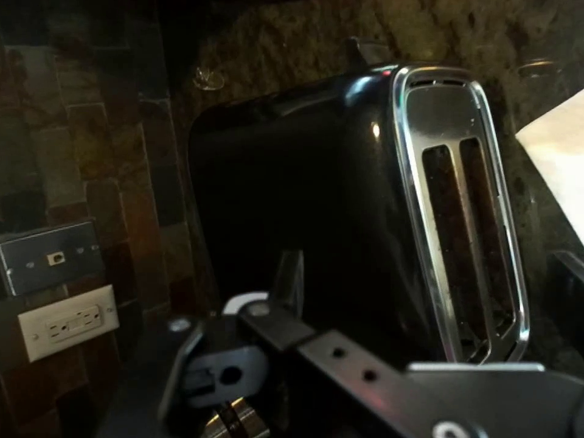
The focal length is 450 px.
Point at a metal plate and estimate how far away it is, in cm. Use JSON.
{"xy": [47, 257], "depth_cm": 59.9}
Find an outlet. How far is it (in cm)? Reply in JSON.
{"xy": [73, 320], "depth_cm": 63.9}
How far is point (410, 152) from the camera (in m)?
0.245
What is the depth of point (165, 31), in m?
0.631
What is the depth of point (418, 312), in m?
0.244
